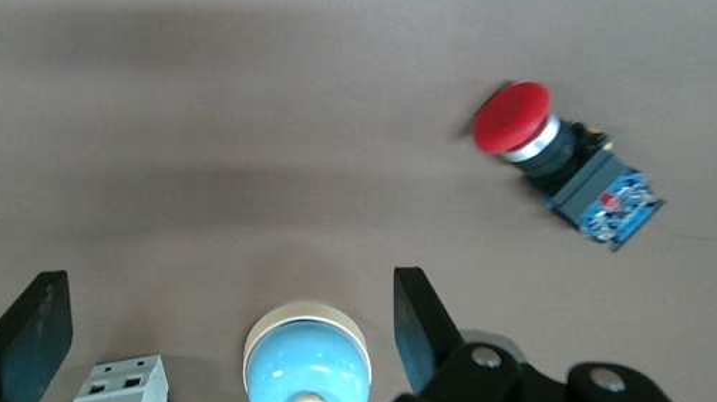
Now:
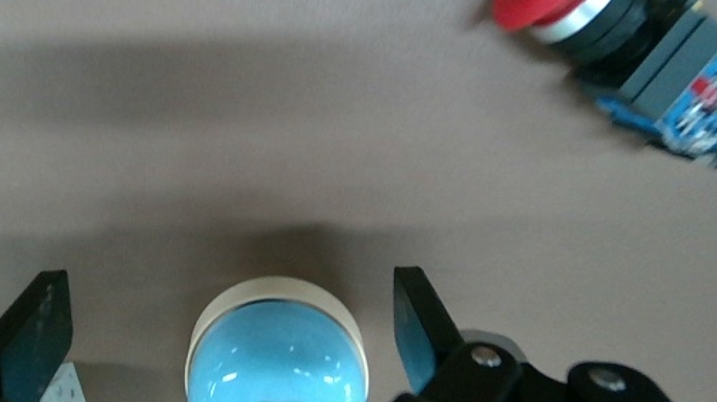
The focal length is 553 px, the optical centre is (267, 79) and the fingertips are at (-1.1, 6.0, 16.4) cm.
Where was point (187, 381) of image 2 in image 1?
[245, 373]
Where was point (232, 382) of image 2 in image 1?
[280, 377]
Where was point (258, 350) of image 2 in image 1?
[296, 354]
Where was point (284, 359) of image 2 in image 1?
[314, 361]
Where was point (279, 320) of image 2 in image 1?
[310, 333]
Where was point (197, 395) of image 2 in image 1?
[254, 385]
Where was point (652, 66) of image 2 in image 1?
[576, 183]
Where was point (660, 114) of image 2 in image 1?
[579, 214]
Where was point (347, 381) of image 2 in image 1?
[358, 377]
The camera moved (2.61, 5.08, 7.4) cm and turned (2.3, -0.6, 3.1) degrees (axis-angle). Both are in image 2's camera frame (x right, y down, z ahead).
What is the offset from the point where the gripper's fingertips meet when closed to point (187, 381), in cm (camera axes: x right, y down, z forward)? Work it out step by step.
In image 1: (245, 373)
Lens distortion: small
Without the rotation = (245, 373) rotated by (-2.3, 0.6, -3.1) degrees = (267, 403)
Shift in x = 267 - 187 = 80 px
Pixels from centre = 267 - 267 = 0 px
Depth = (focal length × move right - pixels from centre × move ahead) / shift = (553 × 2.61 - 0 × 7.4) / 80 = (1443.33 - 0) / 80 = 1443.33 / 80 = 18.0 cm
Right of the camera ≈ -2.7 cm
Down from the camera ≈ 10.0 cm
From the fingertips = (right, down, depth) - fingertips = (-2.7, 10.0, 18.0) - (-1.1, 6.0, 16.4) = (-1.6, 4.0, 1.6) cm
If I closed now, would that point be between the fingertips? no
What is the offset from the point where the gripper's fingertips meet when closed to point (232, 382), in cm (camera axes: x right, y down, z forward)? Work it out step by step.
In image 1: (280, 377)
Lens distortion: small
Without the rotation = (280, 377) rotated by (-2.3, 0.6, -3.1) degrees = (303, 405)
Shift in x = 303 - 232 = 71 px
Pixels from centre = 303 - 267 = 36 px
Depth = (focal length × move right - pixels from centre × move ahead) / shift = (553 × 2.61 - 36 × 7.4) / 71 = (1443.33 - 266.4) / 71 = 1176.93 / 71 = 16.6 cm
Right of the camera ≈ -1.1 cm
Down from the camera ≈ 9.3 cm
From the fingertips = (right, down, depth) - fingertips = (-1.1, 9.3, 16.6) - (-1.1, 6.0, 16.4) = (0.0, 3.3, 0.2) cm
If I closed now, would that point be between the fingertips? no
